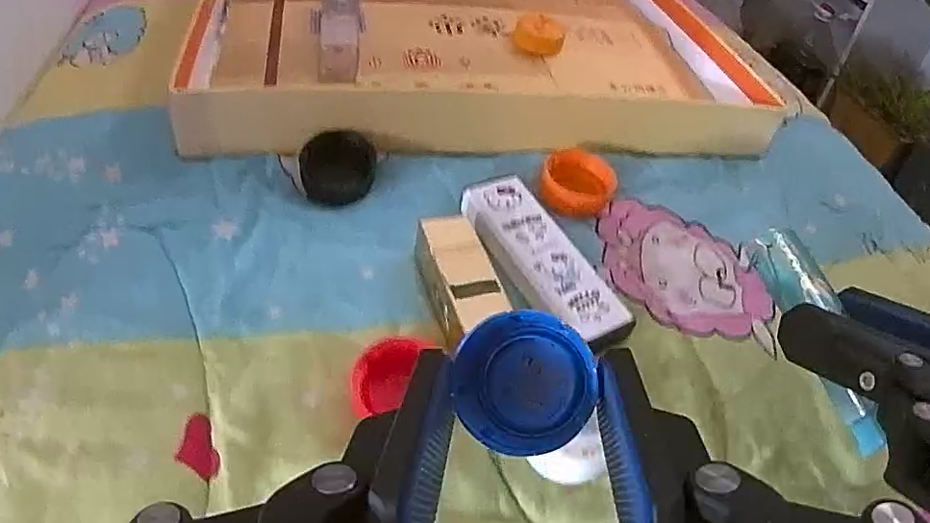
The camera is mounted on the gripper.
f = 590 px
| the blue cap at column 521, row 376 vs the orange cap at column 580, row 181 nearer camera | The blue cap |
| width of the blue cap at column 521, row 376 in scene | 30 mm |
